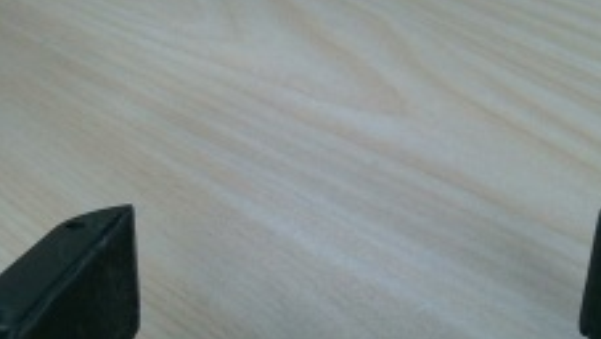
The spot at pixel column 62, row 162 is at a depth of 15.2 cm.
The spot at pixel column 311, row 48 is at a depth of 17.2 cm.
The spot at pixel column 361, row 247 is at a depth of 13.5 cm.
The spot at pixel column 469, row 321 is at a depth of 12.5 cm.
The spot at pixel column 221, row 101 is at a depth of 16.2 cm.
The spot at pixel column 483, row 215 is at a depth of 13.9 cm.
The z-distance from the camera to the spot at pixel column 345, row 237 is 13.7 cm.
The estimated distance from the spot at pixel column 361, row 247 to the spot at pixel column 62, row 162 is 8.2 cm.
